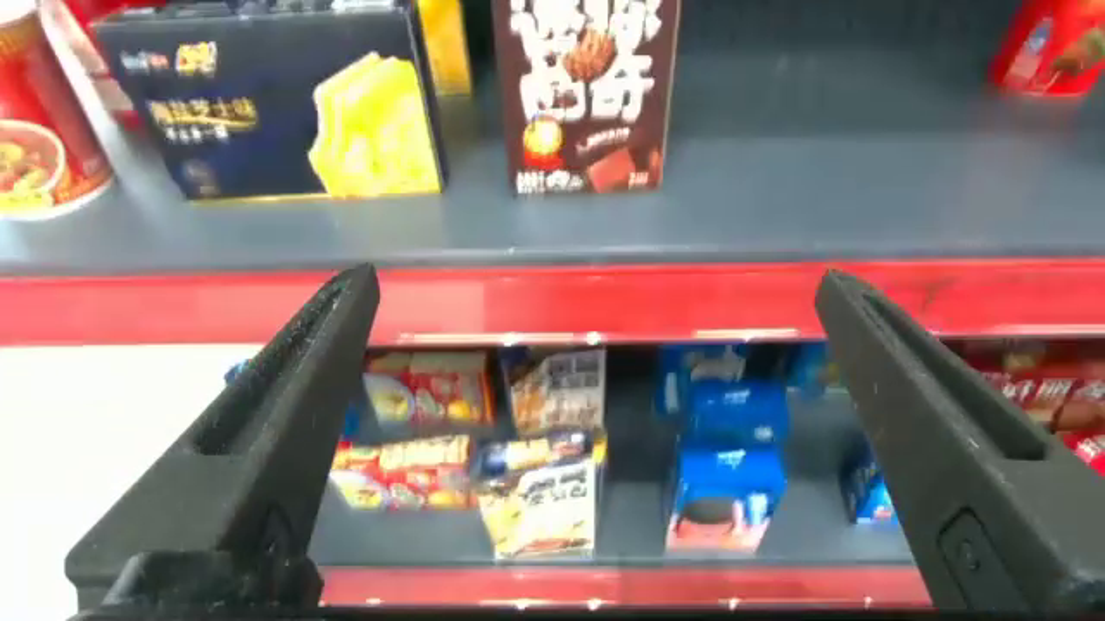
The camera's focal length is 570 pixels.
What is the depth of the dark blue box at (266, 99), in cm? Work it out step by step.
True span ~ 15.4 cm
Edge pixels: (134, 101), (434, 97)
Span in the image = sqrt((434 - 134)**2 + (101 - 97)**2) = 300 px
Depth = focal length * true span / span in the image = 570 * 15.4 / 300 = 29.3 cm
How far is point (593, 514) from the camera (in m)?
0.531
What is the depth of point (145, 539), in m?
0.062
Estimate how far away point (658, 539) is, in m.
0.579
